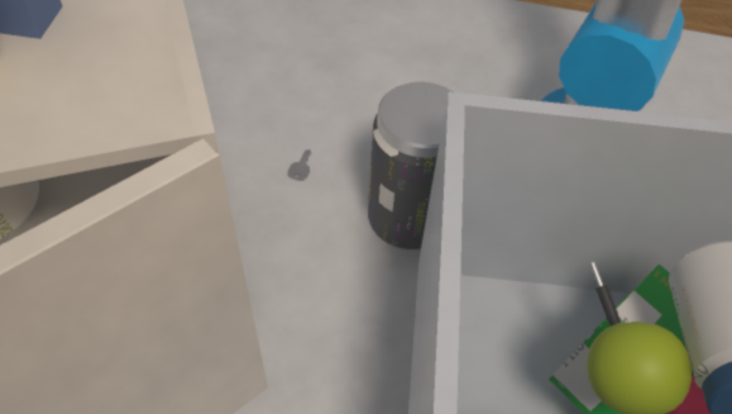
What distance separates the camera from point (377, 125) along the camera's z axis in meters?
0.571

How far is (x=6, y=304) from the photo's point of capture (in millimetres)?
308

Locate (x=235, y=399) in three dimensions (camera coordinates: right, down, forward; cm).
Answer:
(-10.0, 14.9, 54.0)

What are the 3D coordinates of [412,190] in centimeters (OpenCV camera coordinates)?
(4.0, -1.4, 57.7)

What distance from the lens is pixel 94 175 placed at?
0.505 metres

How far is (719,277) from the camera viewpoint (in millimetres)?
411

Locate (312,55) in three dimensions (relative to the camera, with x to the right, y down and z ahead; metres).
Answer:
(-0.062, -0.179, 0.816)

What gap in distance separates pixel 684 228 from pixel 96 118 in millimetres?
443

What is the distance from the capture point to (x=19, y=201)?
0.462m

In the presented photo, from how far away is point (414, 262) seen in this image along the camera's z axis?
64.7cm

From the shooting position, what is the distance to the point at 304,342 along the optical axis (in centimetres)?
59.6

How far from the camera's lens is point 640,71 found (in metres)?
0.590

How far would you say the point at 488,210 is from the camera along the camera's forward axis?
0.555 meters
